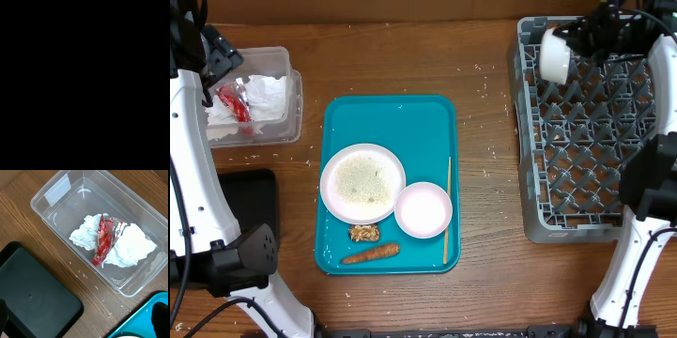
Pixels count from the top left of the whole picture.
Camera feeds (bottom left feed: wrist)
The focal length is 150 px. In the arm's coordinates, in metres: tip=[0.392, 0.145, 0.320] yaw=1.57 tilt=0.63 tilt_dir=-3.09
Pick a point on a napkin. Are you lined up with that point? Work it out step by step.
Napkin: at (131, 247)
Going straight down, the gripper lands at: (84, 287)
Error right in the image ≈ 0.123 m
Error up in the image ≈ 0.107 m
Image right, in the arm's axes = (cos(yaw), sin(yaw)) = (cos(1.57), sin(1.57)) = (0.001, 1.000)
Image up, in the arm's axes = (-sin(yaw), cos(yaw)) = (-1.000, 0.001)
Move = error right × image right + error up × image up = 0.123 × (0.001, 1.000) + 0.107 × (-1.000, 0.001) = (-0.107, 0.123) m
New position = tip + move = (0.392, 0.145) + (-0.107, 0.123) = (0.285, 0.268) m
Distance to move = √((-0.107)² + 0.123²) = 0.163 m
Lined up (within 0.02 m)? 0.163 ≥ 0.02, so no
